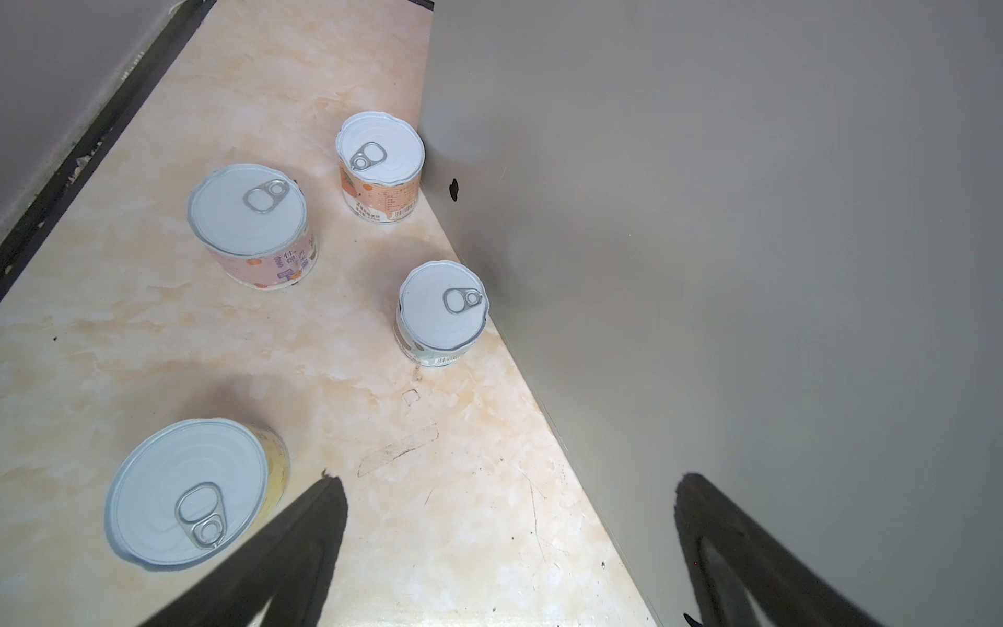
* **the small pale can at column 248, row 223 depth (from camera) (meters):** 0.26
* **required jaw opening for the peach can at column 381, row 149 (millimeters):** 69
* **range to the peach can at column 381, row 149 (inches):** 12
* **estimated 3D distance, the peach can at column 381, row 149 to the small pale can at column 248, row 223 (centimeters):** 12
